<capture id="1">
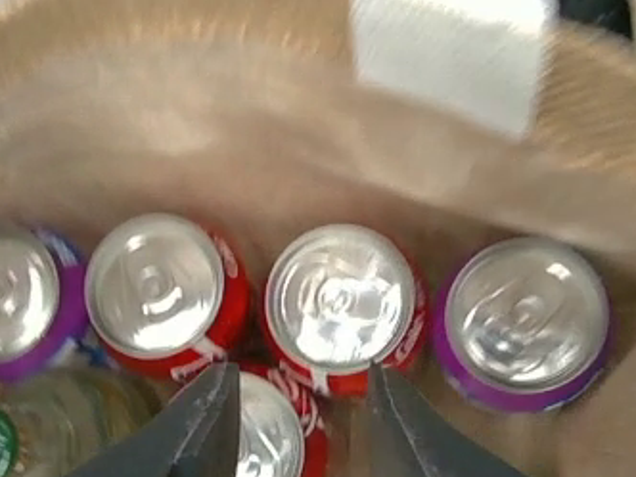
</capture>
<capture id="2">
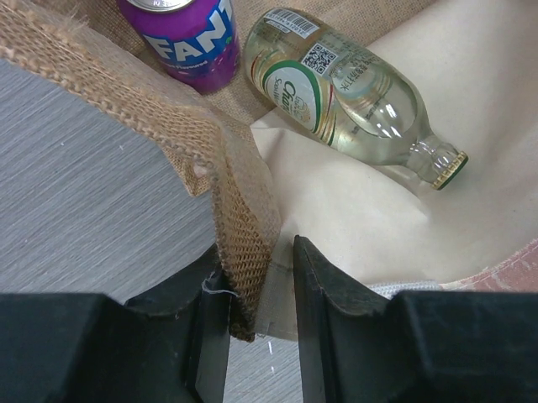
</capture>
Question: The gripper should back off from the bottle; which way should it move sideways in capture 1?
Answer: right

